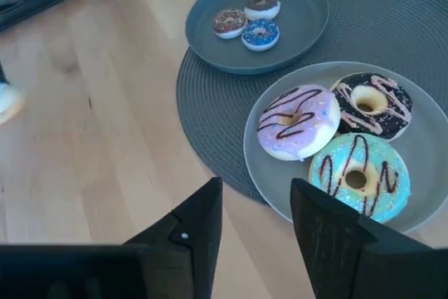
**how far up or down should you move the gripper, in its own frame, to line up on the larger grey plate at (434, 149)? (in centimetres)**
down: 3.3

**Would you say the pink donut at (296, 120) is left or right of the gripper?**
right

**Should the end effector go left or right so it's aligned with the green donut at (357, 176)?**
right

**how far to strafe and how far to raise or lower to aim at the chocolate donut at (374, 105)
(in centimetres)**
right: 13.0 / up: 0.3

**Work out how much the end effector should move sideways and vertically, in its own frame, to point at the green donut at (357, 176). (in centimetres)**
right: 10.2 / down: 5.3

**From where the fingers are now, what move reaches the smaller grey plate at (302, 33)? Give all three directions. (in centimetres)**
right: 8.0 / up: 7.5 / forward: 29.7

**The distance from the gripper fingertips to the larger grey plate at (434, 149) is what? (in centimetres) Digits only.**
23.0

